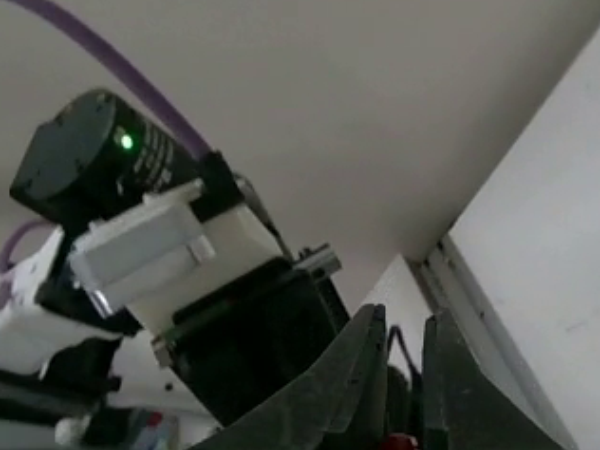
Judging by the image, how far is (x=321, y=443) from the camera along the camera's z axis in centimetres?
8.1

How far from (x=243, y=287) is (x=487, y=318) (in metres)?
0.527

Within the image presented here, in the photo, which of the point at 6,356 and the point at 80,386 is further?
the point at 80,386

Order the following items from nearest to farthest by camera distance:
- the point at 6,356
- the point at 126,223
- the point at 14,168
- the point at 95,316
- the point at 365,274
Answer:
the point at 126,223
the point at 95,316
the point at 6,356
the point at 14,168
the point at 365,274

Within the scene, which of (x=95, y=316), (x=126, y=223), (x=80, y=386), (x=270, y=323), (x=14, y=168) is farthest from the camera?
(x=14, y=168)

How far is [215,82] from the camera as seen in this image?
0.829 metres

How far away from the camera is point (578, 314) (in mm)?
662

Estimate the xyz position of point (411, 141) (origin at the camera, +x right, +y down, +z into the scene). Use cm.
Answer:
(13.5, -10.1, 89.5)

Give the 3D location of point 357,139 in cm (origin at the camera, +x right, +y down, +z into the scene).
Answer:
(7.0, -10.1, 88.5)

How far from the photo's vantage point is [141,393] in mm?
637

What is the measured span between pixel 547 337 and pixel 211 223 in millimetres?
503

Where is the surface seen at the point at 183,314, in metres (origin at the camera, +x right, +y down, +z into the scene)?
(-0.044, 0.035, 0.304)

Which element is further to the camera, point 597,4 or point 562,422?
point 597,4

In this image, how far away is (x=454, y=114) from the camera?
0.885 metres

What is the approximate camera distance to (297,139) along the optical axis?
87.5 centimetres

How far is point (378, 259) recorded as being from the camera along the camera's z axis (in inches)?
38.30

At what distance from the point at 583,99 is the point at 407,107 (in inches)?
8.12

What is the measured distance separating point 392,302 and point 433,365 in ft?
2.766

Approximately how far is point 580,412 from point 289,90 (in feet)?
1.515

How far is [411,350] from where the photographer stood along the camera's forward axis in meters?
0.114

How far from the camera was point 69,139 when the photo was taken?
0.344 meters

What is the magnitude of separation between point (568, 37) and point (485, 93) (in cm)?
12.1

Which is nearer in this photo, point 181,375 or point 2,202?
point 181,375
